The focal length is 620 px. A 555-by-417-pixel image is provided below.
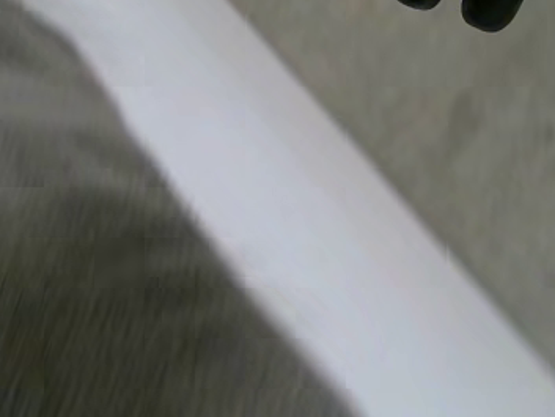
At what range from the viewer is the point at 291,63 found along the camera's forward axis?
73.4 centimetres

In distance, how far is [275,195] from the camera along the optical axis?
0.465m

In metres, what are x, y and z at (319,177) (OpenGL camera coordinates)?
(0.037, 0.029, -0.558)

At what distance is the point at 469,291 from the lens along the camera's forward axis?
1.993 ft

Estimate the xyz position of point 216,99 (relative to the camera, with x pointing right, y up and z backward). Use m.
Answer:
(-0.053, 0.093, -0.525)

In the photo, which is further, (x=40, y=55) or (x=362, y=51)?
(x=362, y=51)

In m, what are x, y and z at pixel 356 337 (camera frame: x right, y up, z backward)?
(0.048, -0.079, -0.395)

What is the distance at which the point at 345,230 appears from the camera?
506 mm

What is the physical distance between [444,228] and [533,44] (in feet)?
0.658

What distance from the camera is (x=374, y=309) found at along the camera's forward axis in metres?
0.440

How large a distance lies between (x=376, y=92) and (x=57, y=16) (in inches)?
14.42

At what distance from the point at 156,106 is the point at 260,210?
10.6 cm

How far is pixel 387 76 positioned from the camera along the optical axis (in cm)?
67.7

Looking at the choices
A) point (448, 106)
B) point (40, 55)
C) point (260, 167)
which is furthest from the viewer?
point (448, 106)

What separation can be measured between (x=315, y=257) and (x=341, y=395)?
119mm

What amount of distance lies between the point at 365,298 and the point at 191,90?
21.7 centimetres

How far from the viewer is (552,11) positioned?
0.588 metres

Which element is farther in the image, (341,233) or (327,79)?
(327,79)

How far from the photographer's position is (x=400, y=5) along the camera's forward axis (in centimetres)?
66.6

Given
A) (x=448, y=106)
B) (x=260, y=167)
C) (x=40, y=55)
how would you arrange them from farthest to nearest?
(x=448, y=106), (x=260, y=167), (x=40, y=55)

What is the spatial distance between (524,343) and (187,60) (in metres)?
0.411

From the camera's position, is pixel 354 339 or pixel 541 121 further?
pixel 541 121

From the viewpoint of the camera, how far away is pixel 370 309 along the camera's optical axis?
436 millimetres
